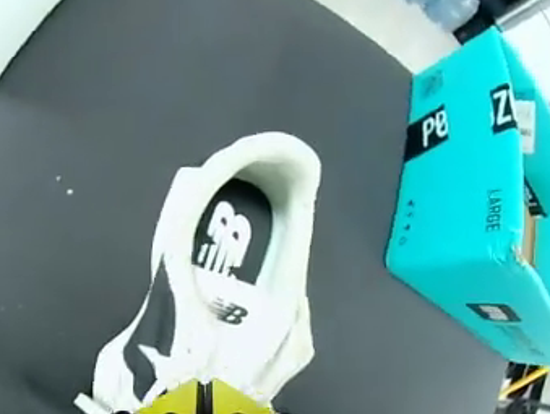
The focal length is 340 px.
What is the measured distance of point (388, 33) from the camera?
1.771m

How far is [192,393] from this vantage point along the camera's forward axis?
8.8 cm

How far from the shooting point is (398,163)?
1.255ft

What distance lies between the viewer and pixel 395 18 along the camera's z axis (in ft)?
6.097

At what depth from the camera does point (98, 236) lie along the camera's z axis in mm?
227

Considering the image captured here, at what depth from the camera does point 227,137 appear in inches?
11.47

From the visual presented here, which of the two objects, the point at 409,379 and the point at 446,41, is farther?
the point at 446,41

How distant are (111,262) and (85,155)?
0.087 metres

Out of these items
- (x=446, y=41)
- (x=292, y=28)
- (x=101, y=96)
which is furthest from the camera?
(x=446, y=41)

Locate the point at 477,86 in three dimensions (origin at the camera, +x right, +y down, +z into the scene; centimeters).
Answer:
(22.2, -13.4, 30.7)

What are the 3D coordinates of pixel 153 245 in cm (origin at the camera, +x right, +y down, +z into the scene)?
(-9.0, 2.8, 24.4)

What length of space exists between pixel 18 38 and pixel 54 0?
5.8 cm

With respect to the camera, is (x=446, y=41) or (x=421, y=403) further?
(x=446, y=41)

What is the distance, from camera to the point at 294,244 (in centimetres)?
20.1

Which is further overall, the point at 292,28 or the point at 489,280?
the point at 292,28

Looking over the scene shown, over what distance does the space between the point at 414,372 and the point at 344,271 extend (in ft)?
0.522

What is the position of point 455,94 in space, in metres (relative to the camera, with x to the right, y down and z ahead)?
(0.209, -0.132, 0.340)

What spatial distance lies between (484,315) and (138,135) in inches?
15.81

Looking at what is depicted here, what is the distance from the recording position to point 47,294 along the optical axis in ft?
0.659

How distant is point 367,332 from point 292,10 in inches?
14.43

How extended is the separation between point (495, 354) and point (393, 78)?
434 millimetres

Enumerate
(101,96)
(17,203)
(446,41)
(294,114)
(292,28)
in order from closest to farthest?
(17,203) → (101,96) → (294,114) → (292,28) → (446,41)

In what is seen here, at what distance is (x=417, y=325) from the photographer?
13.82 inches
